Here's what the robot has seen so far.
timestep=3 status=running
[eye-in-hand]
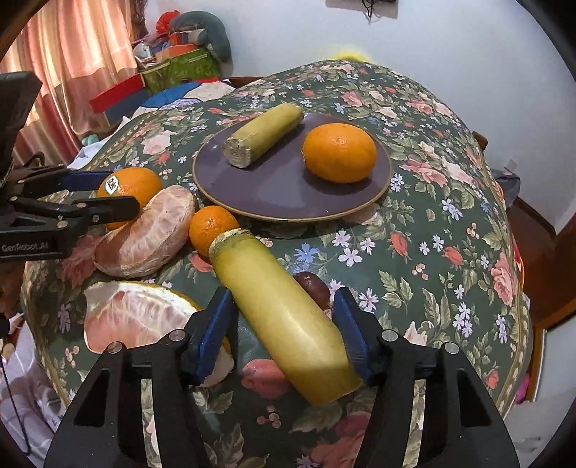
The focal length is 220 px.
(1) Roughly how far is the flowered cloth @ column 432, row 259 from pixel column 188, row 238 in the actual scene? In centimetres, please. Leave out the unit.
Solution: 18.8
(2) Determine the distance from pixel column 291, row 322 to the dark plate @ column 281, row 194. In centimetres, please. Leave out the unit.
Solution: 11.4
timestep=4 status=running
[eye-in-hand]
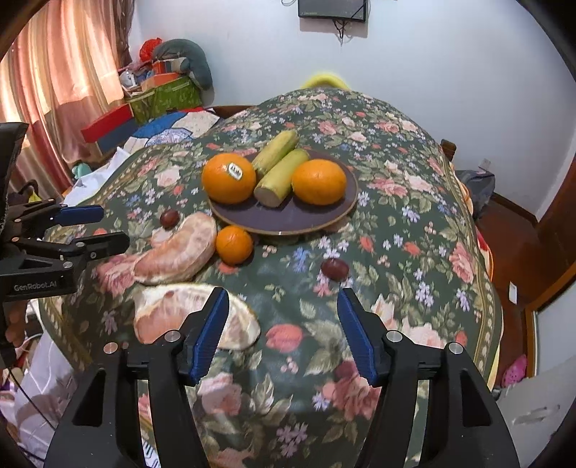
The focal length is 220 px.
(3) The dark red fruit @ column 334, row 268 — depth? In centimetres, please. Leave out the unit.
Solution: 19.7
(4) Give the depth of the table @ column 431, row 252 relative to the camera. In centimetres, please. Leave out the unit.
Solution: 23.2
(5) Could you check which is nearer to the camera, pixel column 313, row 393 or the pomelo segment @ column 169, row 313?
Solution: pixel column 313, row 393
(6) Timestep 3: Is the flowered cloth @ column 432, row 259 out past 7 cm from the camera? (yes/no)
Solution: Yes.
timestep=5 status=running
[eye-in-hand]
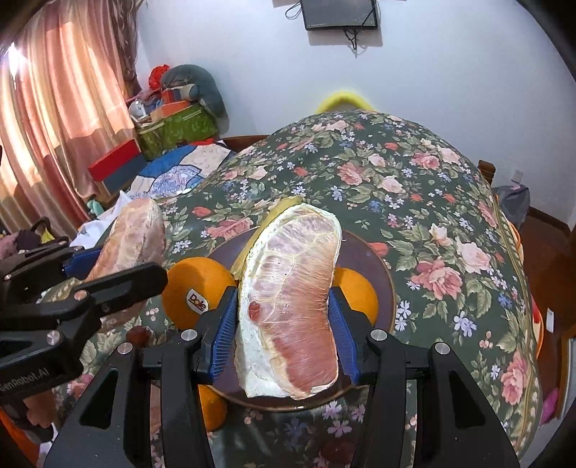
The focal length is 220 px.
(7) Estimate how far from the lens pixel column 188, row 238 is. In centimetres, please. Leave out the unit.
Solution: 27.5
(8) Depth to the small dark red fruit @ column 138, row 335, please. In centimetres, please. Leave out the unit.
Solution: 17.0
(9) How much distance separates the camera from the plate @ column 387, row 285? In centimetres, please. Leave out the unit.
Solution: 16.8
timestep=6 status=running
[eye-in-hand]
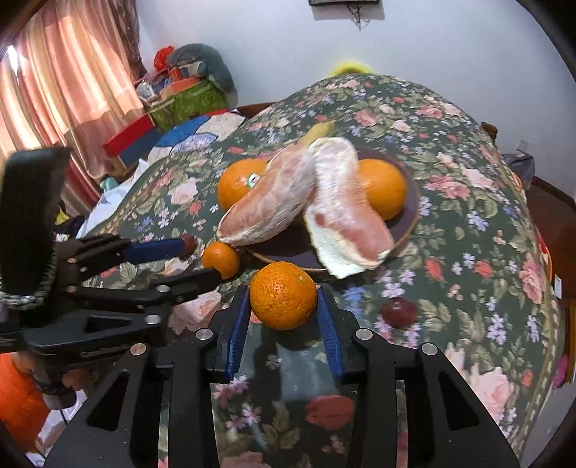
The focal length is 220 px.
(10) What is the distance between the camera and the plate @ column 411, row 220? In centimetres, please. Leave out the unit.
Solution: 16.4
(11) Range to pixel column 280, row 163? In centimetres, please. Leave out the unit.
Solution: 16.1
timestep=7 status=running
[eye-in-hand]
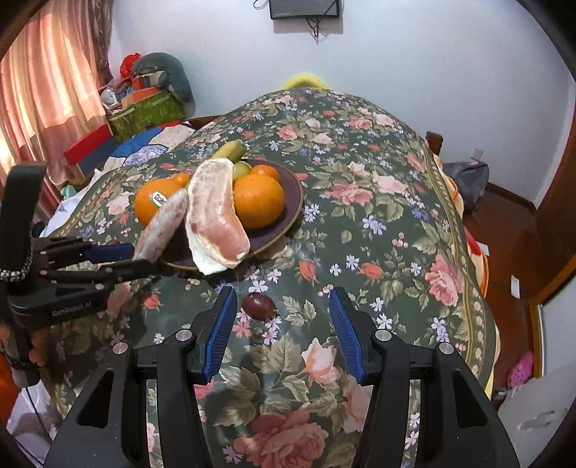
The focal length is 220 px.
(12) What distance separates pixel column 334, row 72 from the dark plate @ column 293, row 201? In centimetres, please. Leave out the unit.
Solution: 127.4
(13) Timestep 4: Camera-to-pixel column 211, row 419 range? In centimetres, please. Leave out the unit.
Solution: 11.5
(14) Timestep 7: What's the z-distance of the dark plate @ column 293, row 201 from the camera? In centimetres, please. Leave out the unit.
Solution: 23.3
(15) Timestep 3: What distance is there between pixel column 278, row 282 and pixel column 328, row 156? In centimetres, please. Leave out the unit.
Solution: 10.4
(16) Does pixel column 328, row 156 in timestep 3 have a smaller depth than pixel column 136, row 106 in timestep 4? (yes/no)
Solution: Yes.
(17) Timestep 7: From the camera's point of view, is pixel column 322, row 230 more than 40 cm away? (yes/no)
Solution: No.
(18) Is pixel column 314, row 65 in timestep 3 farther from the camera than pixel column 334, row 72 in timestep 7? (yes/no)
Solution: No.
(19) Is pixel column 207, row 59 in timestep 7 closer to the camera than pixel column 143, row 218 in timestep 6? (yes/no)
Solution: No.
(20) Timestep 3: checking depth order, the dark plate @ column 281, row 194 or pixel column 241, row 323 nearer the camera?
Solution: pixel column 241, row 323
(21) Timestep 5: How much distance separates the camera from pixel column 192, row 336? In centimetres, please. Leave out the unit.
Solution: 7.3
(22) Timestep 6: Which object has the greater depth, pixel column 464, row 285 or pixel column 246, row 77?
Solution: pixel column 246, row 77
